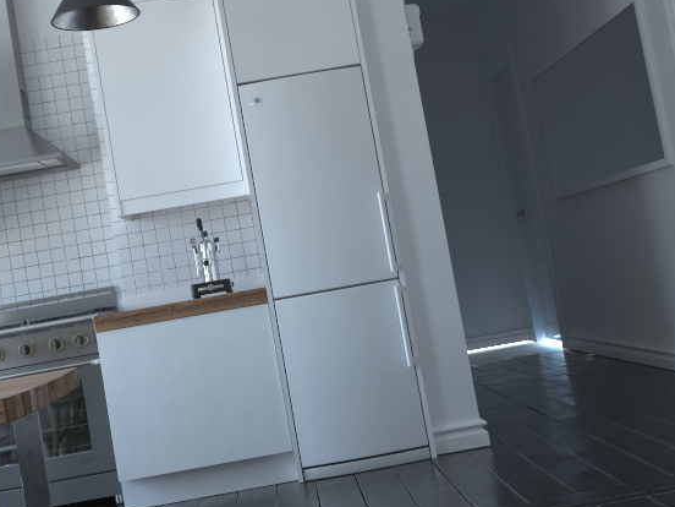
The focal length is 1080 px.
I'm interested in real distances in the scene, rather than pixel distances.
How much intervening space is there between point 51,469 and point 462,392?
6.27ft

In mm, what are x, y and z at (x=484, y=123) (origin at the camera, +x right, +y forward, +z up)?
(1354, 9906, 1202)

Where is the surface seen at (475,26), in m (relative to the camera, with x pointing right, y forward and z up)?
(1.25, 9.76, 2.07)

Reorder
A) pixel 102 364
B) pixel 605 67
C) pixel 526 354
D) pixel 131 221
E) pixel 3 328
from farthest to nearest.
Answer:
pixel 526 354
pixel 605 67
pixel 131 221
pixel 3 328
pixel 102 364

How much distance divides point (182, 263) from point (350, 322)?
1.12m

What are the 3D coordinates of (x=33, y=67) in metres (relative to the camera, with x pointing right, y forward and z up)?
(-1.62, 5.66, 0.99)

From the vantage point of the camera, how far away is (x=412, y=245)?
498 cm

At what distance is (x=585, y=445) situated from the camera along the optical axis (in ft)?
15.1

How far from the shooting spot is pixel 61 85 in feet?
18.6

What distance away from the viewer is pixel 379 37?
500 cm

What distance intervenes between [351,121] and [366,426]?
53.9 inches

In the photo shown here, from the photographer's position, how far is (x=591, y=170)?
7.15 metres

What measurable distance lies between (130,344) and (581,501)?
2.13m

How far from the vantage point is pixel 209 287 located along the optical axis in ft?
16.8

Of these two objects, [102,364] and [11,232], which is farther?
[11,232]

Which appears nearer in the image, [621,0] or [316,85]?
[316,85]

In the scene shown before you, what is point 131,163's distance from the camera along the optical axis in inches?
203

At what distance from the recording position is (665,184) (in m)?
5.97

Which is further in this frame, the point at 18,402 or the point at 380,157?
the point at 380,157

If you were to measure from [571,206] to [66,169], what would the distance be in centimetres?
381

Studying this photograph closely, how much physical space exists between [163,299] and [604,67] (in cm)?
303

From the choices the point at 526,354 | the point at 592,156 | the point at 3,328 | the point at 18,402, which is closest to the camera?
the point at 18,402

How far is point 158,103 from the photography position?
517 centimetres
